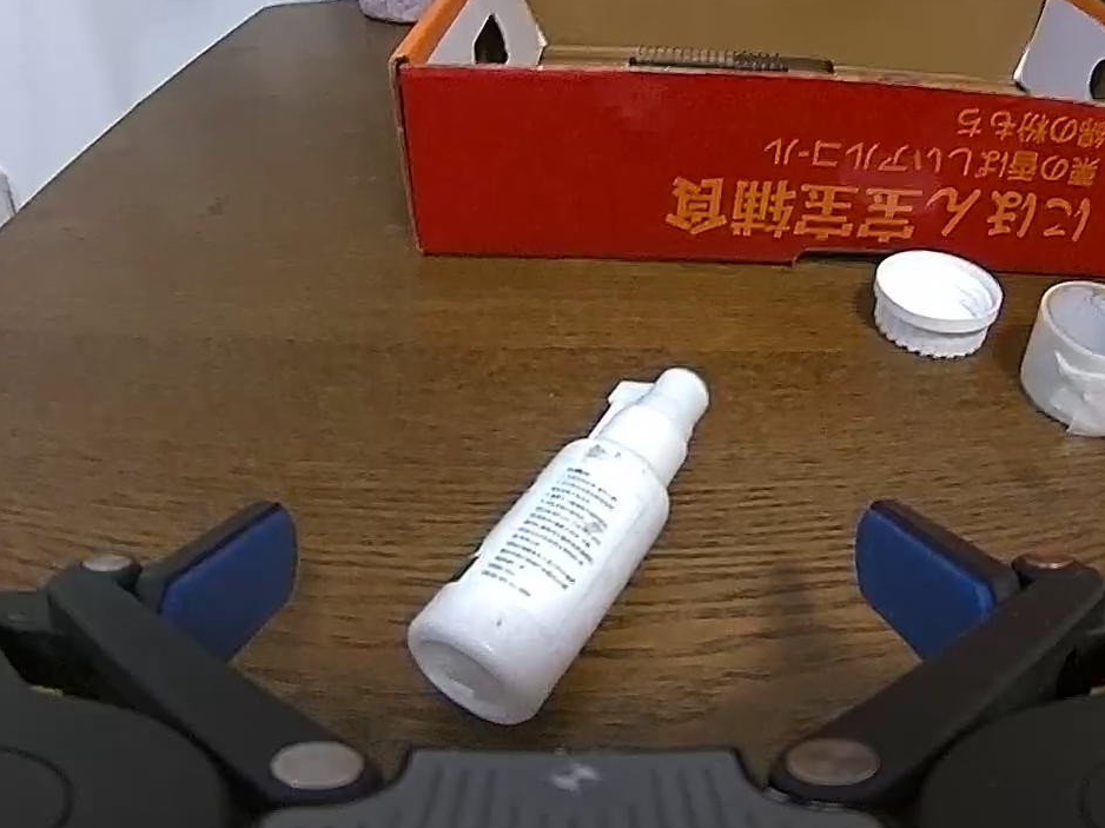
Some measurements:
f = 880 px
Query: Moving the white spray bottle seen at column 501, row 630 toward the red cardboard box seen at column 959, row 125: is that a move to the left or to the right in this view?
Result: Right.
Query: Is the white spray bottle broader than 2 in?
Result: No.
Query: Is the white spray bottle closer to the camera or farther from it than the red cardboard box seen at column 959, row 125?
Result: Closer.
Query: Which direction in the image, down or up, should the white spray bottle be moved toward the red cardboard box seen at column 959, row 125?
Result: Up.
